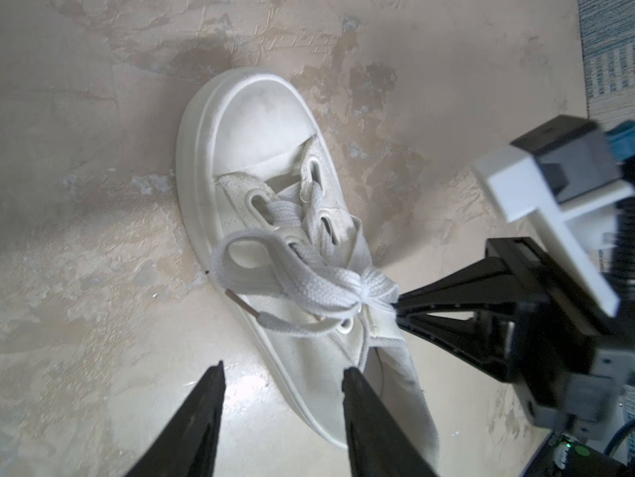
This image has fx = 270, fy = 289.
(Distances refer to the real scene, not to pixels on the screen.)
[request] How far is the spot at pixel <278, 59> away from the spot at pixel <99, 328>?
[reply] 20.8 centimeters
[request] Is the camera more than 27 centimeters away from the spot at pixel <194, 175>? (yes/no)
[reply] no
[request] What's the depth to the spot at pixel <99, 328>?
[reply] 14.0 centimeters
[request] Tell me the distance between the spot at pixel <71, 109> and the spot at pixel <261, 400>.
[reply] 21.5 centimeters
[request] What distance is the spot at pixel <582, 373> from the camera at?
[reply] 14.8 centimeters
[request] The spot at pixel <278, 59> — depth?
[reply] 19.6 centimeters
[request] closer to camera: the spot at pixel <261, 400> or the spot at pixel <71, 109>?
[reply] the spot at pixel <71, 109>
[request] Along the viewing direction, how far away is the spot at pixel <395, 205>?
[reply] 27.0 centimeters
